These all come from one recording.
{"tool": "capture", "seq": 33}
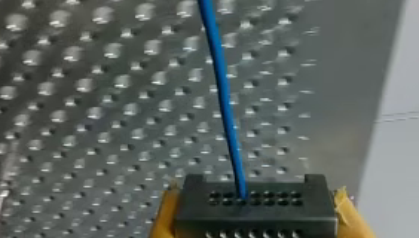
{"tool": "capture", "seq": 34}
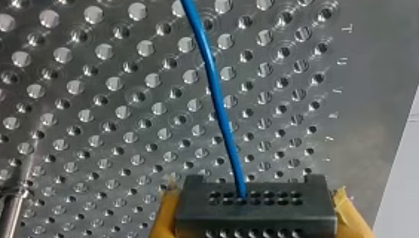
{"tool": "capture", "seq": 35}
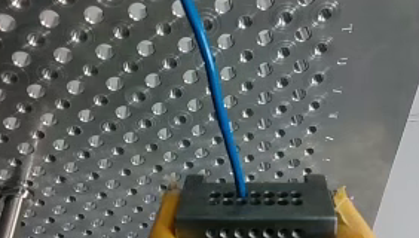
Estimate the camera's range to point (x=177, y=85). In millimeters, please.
249 mm
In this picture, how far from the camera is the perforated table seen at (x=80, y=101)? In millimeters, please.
252 mm
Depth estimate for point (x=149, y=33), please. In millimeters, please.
226 mm
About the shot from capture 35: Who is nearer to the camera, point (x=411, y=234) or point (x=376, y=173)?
point (x=376, y=173)
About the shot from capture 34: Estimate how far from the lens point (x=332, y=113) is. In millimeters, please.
271 mm
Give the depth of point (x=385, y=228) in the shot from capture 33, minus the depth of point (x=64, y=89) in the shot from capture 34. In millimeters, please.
694 mm
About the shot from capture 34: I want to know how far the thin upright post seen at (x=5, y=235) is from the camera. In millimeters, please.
275 mm
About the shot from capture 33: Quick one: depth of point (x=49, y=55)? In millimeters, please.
238 mm
